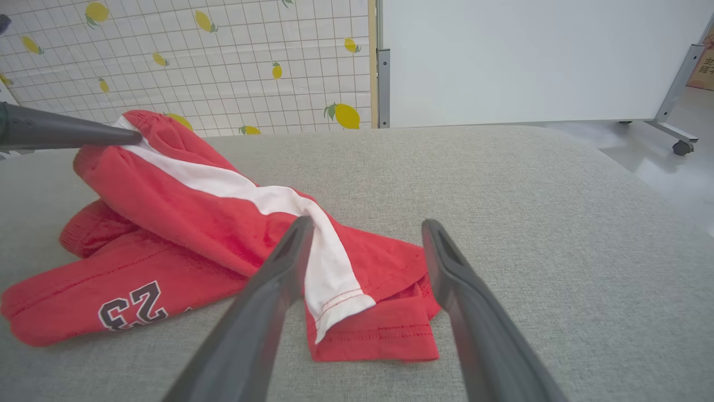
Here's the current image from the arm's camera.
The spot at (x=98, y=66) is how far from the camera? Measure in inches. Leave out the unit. 32.5
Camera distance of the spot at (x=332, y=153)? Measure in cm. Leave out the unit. 36.5
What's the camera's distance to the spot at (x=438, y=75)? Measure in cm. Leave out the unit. 96.3
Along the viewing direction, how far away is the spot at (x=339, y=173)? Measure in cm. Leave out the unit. 32.0
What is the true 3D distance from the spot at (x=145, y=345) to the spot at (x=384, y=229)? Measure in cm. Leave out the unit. 19.0
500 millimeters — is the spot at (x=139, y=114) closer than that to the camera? yes
